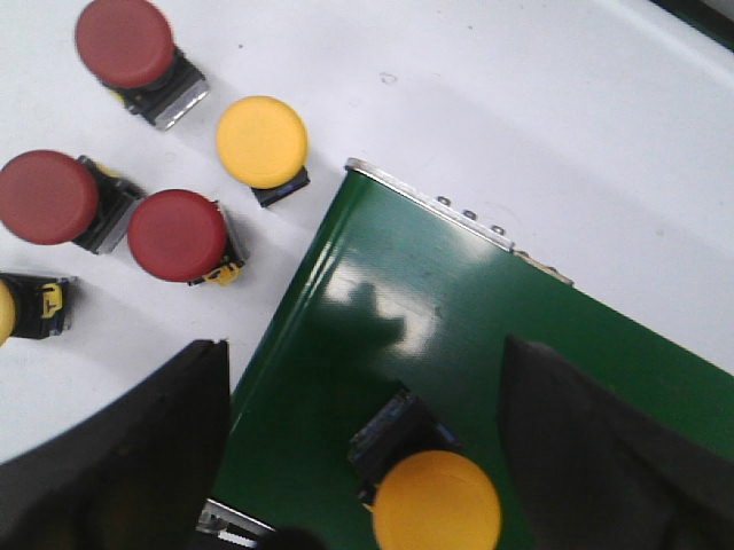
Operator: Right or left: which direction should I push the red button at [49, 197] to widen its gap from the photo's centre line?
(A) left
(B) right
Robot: (A)
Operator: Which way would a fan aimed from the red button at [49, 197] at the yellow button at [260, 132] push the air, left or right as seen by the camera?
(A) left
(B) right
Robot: (B)
